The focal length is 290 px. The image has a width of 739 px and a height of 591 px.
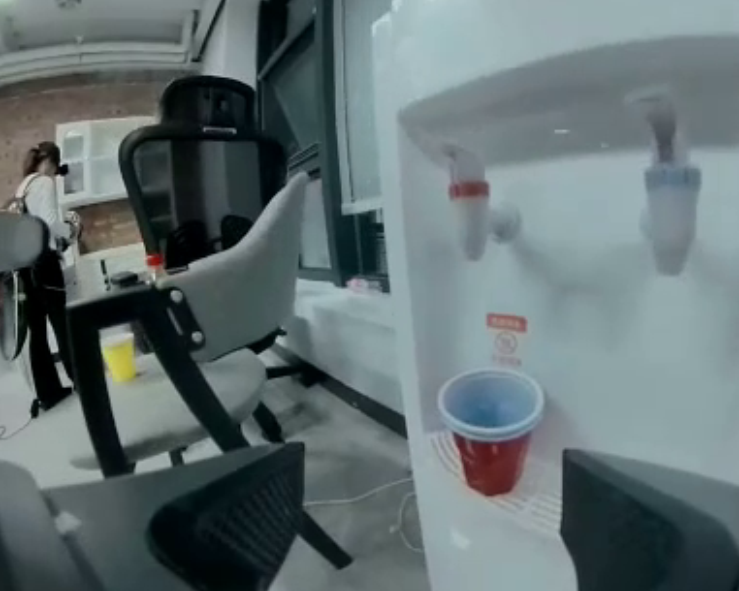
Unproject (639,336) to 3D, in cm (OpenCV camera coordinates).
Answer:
(16.5, 2.4, 13.3)

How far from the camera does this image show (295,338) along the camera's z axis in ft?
4.688

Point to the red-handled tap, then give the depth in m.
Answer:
[470, 206], 0.159 m

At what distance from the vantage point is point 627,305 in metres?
0.137

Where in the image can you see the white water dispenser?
(619, 227)

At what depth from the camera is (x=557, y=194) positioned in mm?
159

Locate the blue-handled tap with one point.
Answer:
[668, 206]

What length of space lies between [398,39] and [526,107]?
12.0 cm

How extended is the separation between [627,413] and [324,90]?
5.220 ft

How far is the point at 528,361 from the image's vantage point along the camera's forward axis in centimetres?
19.9

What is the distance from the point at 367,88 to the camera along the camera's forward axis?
1163 millimetres

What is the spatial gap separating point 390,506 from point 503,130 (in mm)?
776

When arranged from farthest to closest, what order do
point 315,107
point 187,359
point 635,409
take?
point 315,107
point 187,359
point 635,409

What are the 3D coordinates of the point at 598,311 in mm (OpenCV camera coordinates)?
(146, 9, 152)

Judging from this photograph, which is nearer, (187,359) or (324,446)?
(187,359)

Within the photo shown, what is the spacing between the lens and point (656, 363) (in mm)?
125

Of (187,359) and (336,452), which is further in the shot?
(336,452)

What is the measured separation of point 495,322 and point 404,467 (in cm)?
69.9

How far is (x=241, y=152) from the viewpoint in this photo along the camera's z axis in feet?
2.672

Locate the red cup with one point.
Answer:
(491, 425)

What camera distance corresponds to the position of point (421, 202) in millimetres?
230
